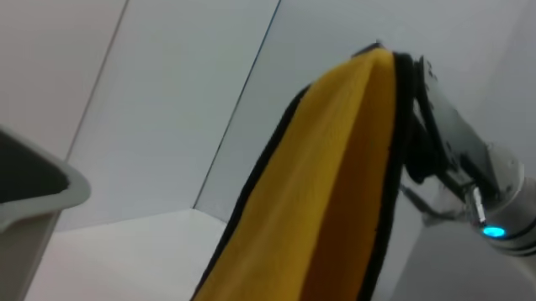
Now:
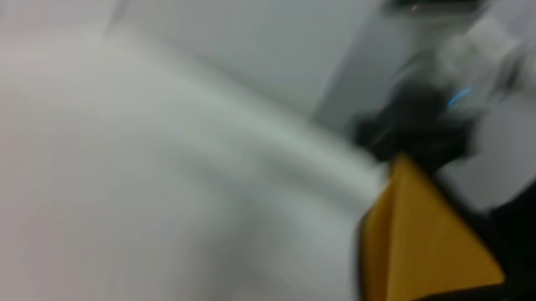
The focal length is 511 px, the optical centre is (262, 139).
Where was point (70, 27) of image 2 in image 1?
[126, 243]
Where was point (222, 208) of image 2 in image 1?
out of view
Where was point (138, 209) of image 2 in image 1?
out of view
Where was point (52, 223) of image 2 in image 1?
out of view
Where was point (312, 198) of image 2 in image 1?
out of view
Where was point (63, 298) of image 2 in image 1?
out of view
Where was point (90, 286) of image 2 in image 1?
out of view
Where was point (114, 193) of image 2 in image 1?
out of view
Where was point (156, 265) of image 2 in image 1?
out of view
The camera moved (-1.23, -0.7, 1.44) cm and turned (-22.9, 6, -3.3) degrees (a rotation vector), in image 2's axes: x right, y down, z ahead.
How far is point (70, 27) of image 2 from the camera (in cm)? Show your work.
In image 1: (126, 243)
Lens distortion: small
With the camera's turn undone = (126, 243) rotated by (22.9, -6, 3.3) degrees = (66, 26)
Disparity in x = 66 - 70 = -4 px, too small to triangulate
Depth ≈ 68.7 cm
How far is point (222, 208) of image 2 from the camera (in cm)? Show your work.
In image 1: out of view, so can't triangulate
Depth ≈ 48.1 cm
